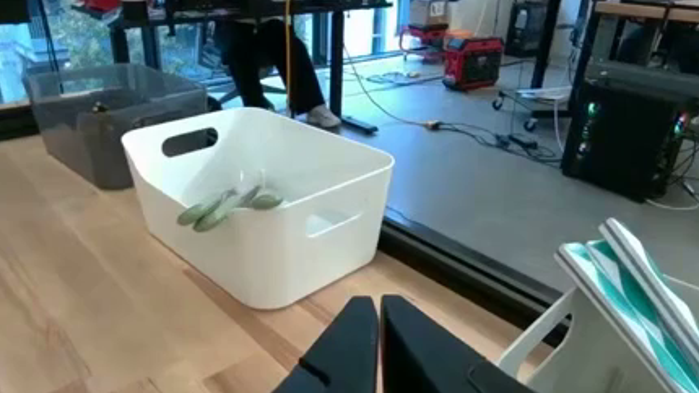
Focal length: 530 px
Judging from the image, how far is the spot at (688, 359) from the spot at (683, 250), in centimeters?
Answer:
Around 231 cm
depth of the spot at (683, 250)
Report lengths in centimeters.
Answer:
Around 218 cm
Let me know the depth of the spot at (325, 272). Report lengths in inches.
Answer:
Around 15 in
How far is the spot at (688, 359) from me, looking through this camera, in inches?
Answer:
Around 9 in
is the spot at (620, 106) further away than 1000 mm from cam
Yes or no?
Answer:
Yes
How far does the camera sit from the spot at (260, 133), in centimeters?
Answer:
Around 50 cm
